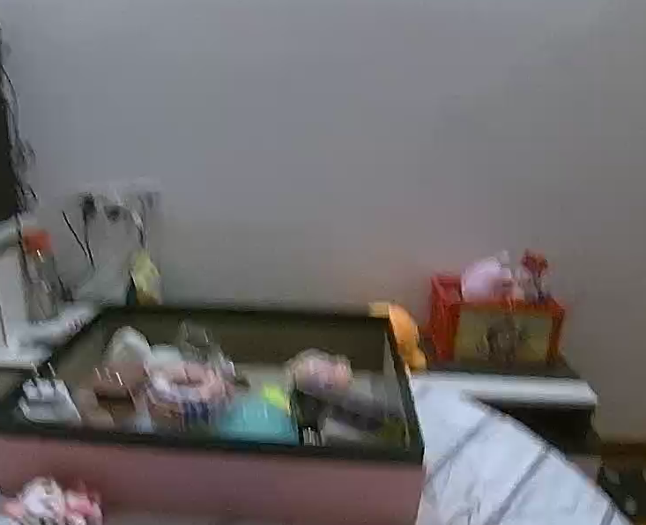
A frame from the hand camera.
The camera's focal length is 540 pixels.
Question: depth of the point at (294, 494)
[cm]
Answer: About 28.9 cm

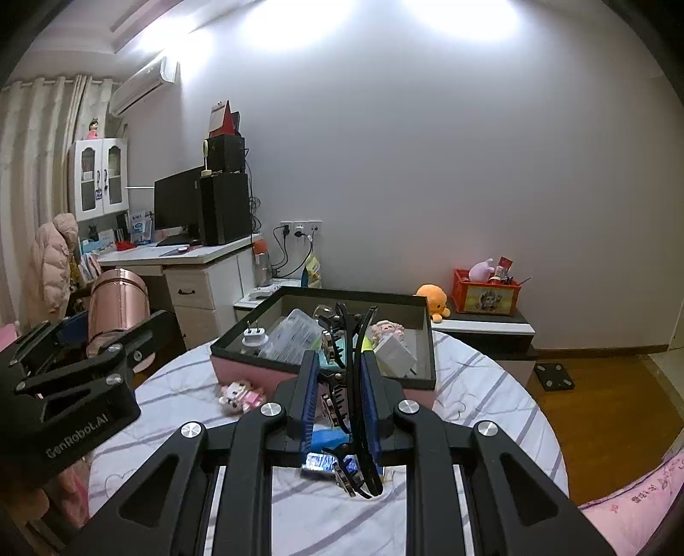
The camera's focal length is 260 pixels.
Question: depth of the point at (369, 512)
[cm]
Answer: About 16.3 cm

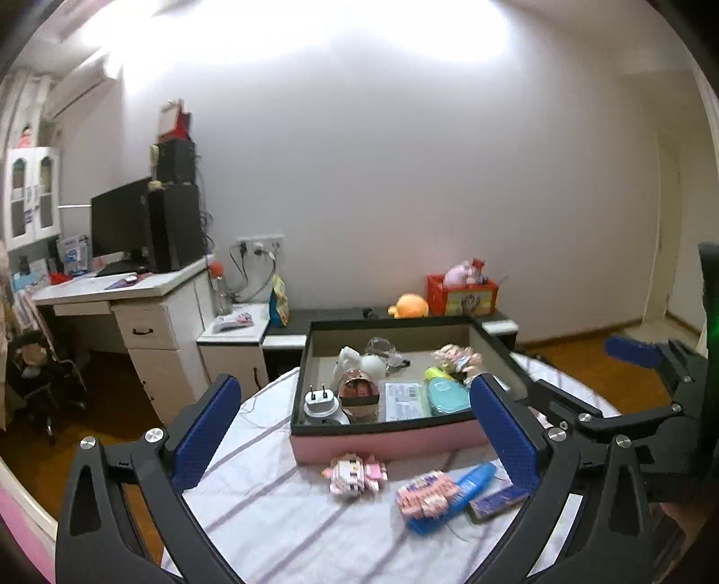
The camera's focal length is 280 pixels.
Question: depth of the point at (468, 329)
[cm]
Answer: About 45.4 cm

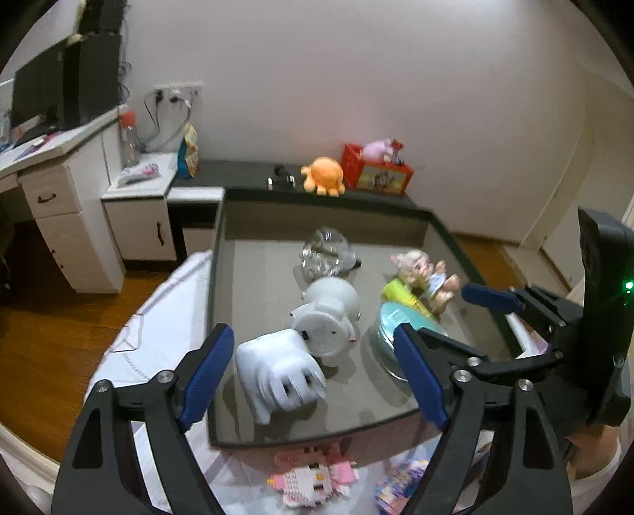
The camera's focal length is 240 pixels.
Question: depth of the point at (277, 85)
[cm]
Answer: About 87.2 cm

